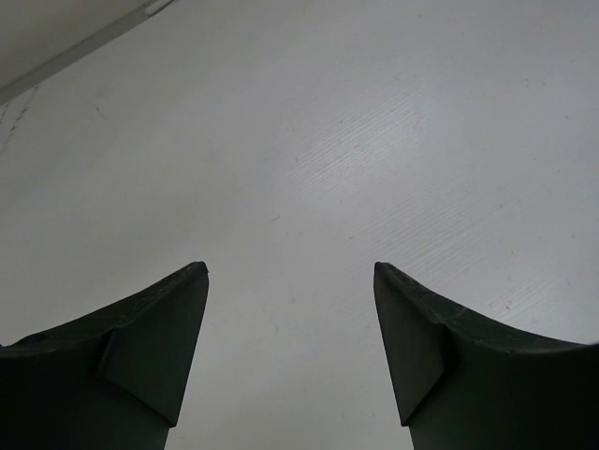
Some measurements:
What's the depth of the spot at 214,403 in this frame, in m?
0.374 meters
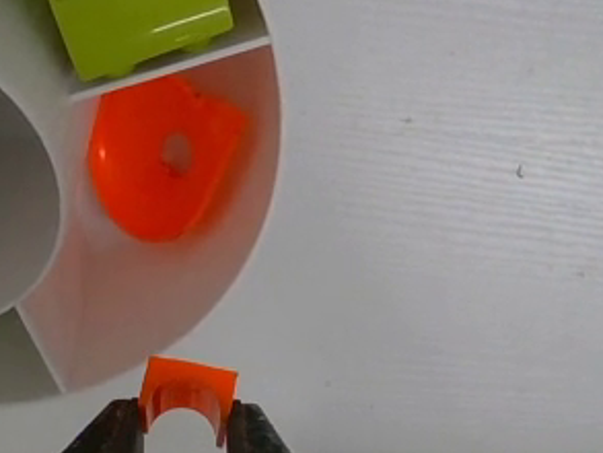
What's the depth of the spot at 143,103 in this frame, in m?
0.220 meters
